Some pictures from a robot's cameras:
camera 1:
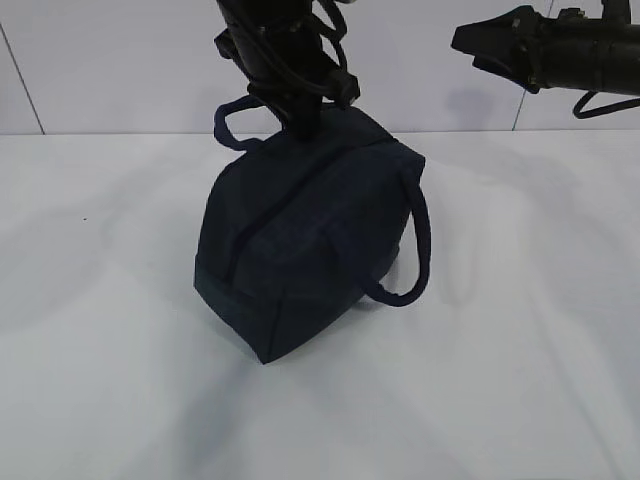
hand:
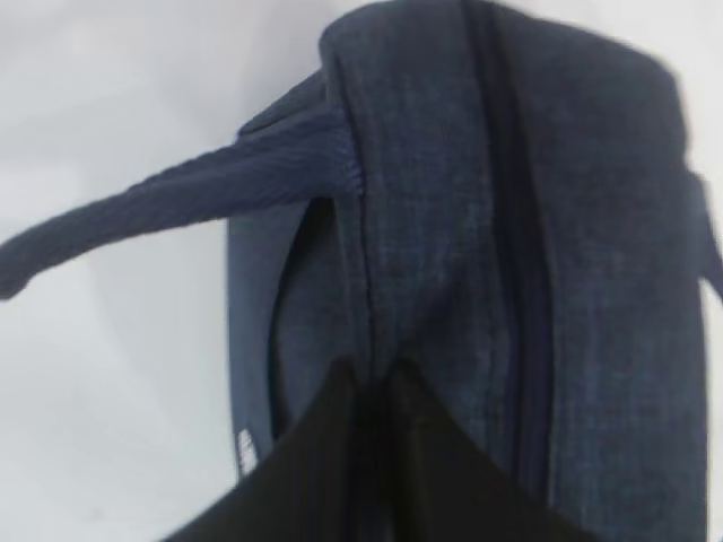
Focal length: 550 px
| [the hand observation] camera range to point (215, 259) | 32 cm |
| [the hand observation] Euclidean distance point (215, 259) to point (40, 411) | 13 cm |
